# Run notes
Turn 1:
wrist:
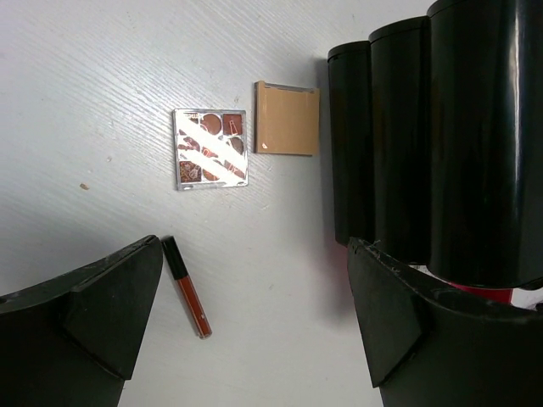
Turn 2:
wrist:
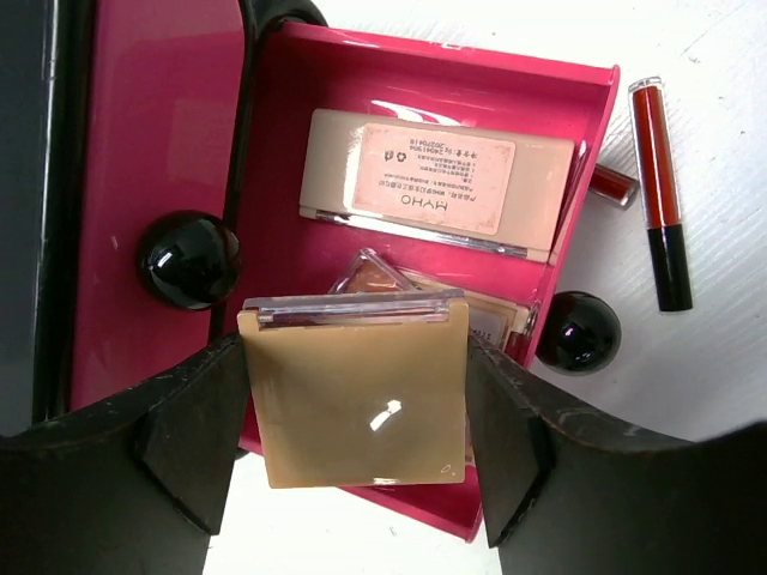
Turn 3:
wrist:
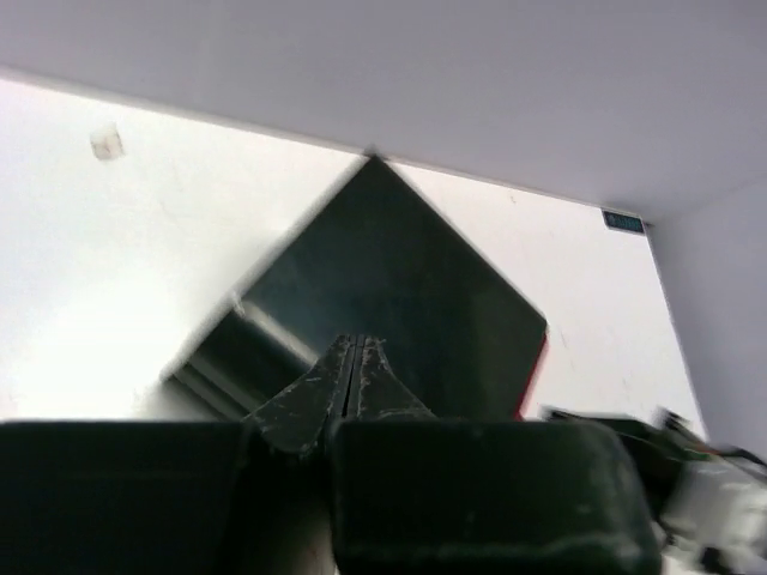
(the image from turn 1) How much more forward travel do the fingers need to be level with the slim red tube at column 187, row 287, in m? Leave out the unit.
0.052
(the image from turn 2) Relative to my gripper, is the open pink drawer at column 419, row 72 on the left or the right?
right
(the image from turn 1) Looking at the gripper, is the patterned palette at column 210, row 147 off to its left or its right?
left
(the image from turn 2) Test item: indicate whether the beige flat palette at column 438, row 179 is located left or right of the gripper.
right
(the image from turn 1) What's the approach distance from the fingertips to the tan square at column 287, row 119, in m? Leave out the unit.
0.192
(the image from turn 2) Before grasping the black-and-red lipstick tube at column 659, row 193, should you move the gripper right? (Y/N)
Y.
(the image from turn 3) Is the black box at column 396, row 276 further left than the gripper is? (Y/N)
N.
